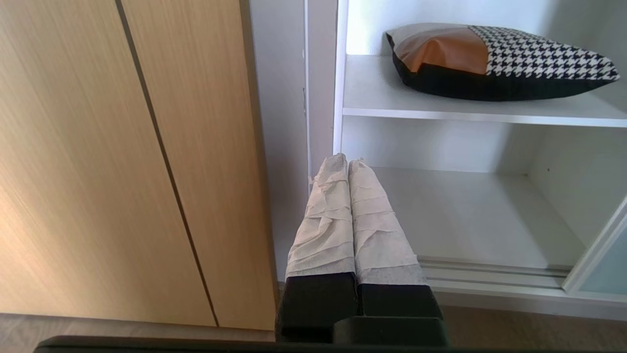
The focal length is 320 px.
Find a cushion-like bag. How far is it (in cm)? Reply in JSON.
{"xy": [494, 59], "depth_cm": 66.2}
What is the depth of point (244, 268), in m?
0.612
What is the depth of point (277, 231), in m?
0.721
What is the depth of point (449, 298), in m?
0.849
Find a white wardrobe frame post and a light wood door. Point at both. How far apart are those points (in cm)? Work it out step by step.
White wardrobe frame post: at (320, 88), depth ~ 55.6 cm
Light wood door: at (122, 162), depth ~ 47.5 cm
Offset across the image ~ 32.4 cm
Depth offset = 55.6 - 47.5 = 8.1 cm
Total distance = sqrt(offset across the image**2 + depth offset**2) = sqrt(32.4**2 + 8.1**2) = 33.4 cm
